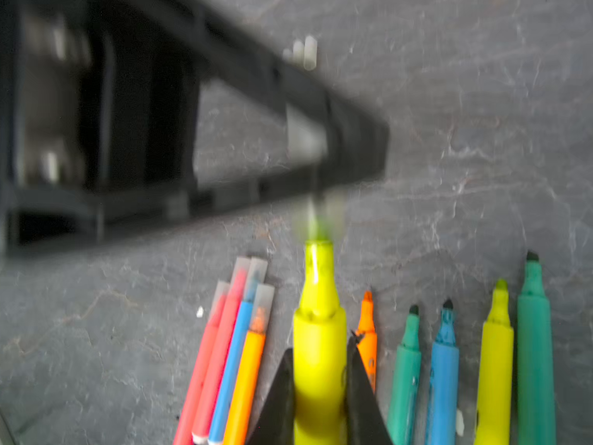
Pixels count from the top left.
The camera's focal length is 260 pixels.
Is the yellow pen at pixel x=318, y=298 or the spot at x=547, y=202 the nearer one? The yellow pen at pixel x=318, y=298, by the look of it.
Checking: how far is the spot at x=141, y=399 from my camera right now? Its depth is about 26.4 centimetres.
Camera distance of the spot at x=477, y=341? It's about 15.4 centimetres away.
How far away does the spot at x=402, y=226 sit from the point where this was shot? Its depth is about 19.8 centimetres.
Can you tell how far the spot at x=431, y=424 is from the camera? 14.4 centimetres.
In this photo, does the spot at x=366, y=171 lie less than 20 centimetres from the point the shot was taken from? Yes
